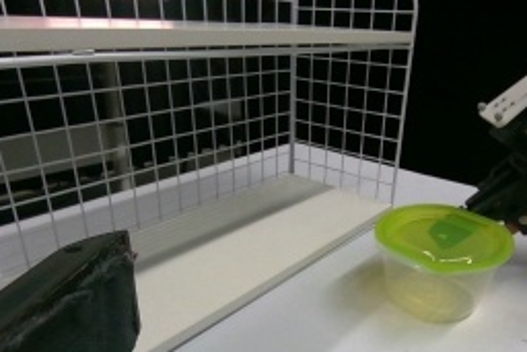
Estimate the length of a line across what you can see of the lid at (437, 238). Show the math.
Actual span ≈ 10.6 cm
Edges: (377, 238), (513, 238)
Span in pixels = 513 - 377 = 136 px
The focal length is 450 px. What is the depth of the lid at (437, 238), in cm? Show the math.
Depth = focal length · actual span / span in pixels = 450 · 10.6 / 136 = 35.1 cm
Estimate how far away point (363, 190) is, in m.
0.598
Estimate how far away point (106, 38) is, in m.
0.206
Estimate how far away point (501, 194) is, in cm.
38.0
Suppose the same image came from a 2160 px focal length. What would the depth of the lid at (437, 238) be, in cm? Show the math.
Depth = focal length · actual span / span in pixels = 2160 · 10.6 / 136 = 168.4 cm
